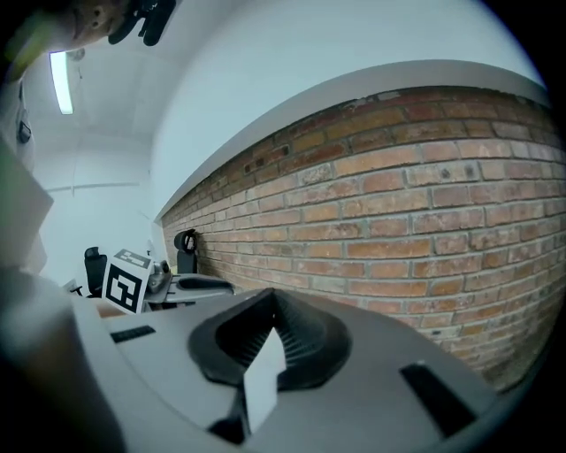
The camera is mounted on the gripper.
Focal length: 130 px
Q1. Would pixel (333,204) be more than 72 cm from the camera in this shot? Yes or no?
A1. No.

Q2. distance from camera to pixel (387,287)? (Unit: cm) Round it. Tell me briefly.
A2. The distance from the camera to pixel (387,287) is 29 cm.

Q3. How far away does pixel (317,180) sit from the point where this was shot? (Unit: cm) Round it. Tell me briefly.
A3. Pixel (317,180) appears at a camera distance of 38 cm.

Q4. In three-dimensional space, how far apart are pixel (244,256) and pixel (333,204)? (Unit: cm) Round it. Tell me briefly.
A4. The estimated distance from pixel (333,204) to pixel (244,256) is 45 cm.

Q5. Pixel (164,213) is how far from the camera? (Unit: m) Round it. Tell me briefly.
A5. The camera sees pixel (164,213) at a depth of 1.32 m.

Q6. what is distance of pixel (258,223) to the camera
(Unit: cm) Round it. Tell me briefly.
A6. The z-distance from the camera to pixel (258,223) is 53 cm.

